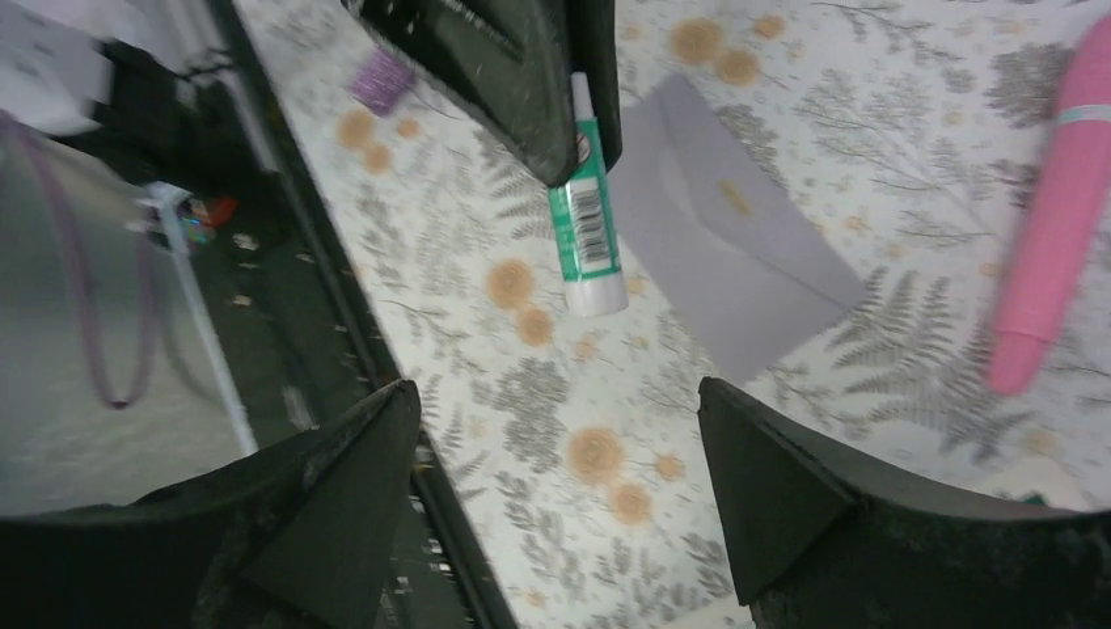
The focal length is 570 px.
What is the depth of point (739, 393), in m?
0.127
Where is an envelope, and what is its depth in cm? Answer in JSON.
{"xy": [753, 278], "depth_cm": 40.0}
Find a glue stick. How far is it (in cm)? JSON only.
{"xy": [595, 294], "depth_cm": 17.4}
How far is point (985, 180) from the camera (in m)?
0.371
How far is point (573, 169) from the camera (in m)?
0.166
